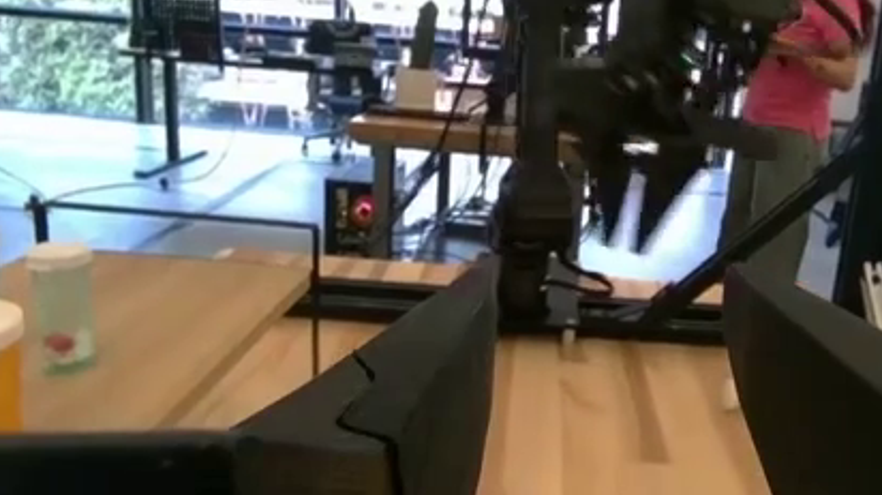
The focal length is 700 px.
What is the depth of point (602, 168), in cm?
48.3
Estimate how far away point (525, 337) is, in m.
0.748
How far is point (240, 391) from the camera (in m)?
0.600
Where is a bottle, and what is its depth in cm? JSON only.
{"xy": [58, 262], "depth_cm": 32.8}
